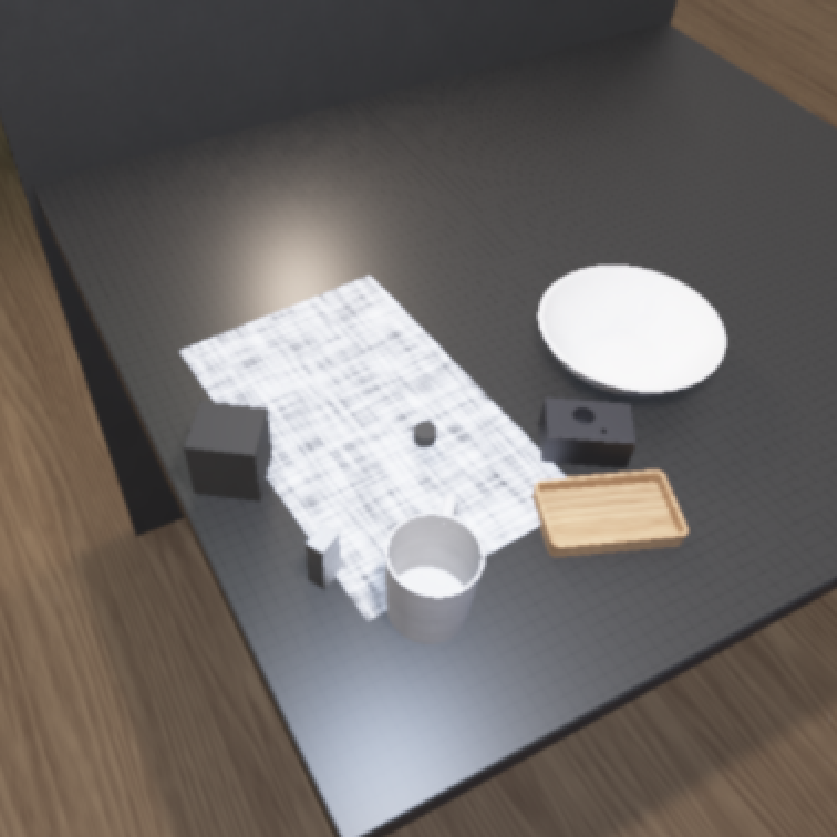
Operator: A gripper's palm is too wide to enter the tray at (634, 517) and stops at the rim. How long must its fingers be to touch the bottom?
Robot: 13 mm
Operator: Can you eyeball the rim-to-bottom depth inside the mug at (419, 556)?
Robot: 70 mm
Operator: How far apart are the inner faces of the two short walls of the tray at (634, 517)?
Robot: 108 mm
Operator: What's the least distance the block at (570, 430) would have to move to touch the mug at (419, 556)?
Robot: 116 mm
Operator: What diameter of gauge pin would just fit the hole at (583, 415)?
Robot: 20 mm
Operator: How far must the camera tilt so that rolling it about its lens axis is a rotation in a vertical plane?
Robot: 48°
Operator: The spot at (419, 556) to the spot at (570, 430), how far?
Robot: 181 mm
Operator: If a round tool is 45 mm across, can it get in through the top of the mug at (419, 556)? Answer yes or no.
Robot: yes
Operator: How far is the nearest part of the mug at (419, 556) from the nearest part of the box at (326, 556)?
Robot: 41 mm
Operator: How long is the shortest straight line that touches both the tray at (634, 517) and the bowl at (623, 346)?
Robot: 73 mm
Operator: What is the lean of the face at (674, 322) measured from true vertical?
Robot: 47°
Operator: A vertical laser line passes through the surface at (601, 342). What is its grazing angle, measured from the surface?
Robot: 90°
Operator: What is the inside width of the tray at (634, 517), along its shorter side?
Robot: 62 mm
